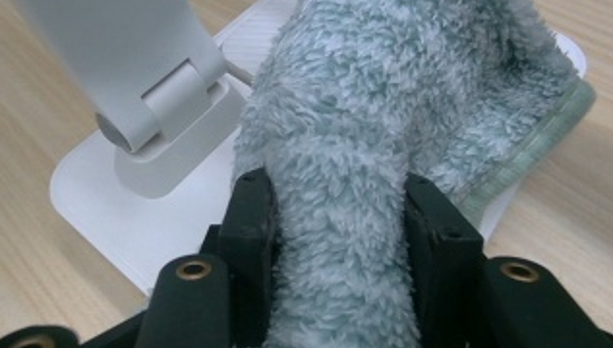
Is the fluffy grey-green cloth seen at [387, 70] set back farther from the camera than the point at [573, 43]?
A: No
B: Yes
A
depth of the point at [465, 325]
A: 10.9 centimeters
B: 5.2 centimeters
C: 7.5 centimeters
C
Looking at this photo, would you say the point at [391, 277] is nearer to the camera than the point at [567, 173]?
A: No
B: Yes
B
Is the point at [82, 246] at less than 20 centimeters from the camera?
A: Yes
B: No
A
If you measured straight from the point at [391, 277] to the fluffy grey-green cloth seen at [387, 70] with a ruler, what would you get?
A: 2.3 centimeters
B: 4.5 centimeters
B
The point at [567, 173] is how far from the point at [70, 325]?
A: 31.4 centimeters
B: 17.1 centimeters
B
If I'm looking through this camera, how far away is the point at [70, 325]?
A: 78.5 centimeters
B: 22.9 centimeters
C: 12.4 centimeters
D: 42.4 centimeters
C
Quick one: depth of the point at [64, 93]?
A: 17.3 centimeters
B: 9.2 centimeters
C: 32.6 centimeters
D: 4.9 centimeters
A
